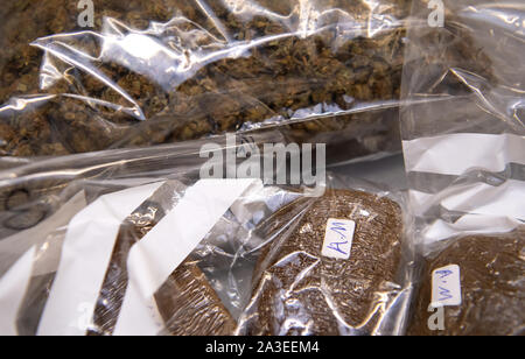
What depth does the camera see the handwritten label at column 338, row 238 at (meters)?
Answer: 0.410 m
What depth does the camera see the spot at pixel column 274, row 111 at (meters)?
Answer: 0.464 m
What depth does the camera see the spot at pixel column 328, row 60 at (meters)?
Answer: 0.453 m
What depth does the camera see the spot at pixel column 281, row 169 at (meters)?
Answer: 0.474 m
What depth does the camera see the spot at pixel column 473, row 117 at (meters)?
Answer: 0.454 m
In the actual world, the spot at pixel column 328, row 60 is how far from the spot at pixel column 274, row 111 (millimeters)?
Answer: 48 mm
